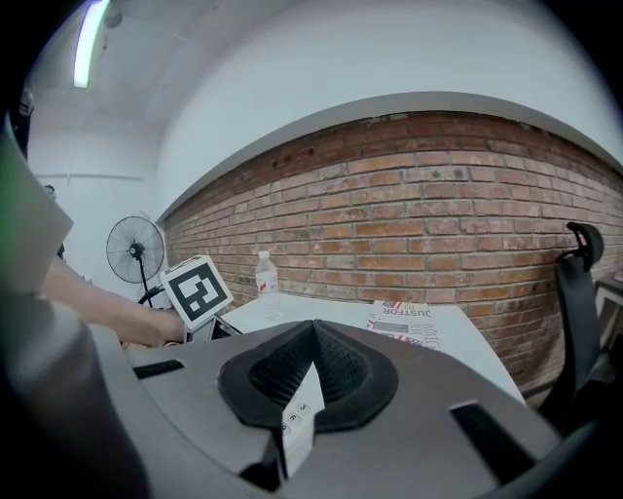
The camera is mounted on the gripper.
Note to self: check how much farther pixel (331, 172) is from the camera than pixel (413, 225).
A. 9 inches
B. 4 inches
B
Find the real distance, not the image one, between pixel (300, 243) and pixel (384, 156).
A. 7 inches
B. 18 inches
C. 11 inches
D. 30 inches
B
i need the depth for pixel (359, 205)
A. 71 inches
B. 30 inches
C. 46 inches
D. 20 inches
D
